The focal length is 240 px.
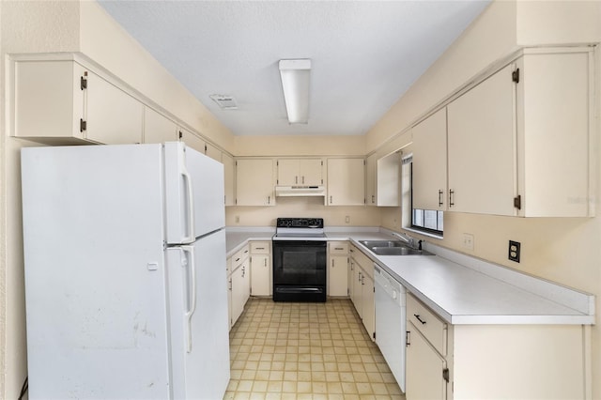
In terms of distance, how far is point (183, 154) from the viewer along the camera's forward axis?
47.0 inches

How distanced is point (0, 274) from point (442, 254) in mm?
2869

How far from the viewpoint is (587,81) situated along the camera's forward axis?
3.61 feet

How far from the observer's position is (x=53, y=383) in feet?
3.86

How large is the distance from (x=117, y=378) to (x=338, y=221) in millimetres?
3297

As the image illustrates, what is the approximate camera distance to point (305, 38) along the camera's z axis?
154 centimetres

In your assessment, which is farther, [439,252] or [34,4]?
[439,252]

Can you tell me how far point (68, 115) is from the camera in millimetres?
1205

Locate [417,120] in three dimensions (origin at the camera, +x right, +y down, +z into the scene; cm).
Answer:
(104, -71, 213)

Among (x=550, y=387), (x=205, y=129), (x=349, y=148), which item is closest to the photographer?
(x=550, y=387)

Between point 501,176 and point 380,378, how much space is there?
1822mm

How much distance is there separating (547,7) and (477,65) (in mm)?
314

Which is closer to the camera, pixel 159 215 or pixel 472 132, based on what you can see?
pixel 159 215

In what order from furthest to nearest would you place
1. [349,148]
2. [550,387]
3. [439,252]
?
1. [349,148]
2. [439,252]
3. [550,387]

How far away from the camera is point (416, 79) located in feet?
6.78

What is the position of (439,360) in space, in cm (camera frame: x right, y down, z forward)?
(71, 82, 124)

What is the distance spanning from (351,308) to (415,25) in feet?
10.4

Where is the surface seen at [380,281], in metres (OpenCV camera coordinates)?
(0.68, 0.69, 2.04)

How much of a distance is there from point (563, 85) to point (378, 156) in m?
2.16

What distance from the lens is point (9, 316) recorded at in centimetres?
117

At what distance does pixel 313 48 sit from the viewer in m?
1.64

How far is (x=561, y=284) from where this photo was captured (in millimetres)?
1195

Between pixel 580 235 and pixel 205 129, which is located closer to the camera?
pixel 580 235
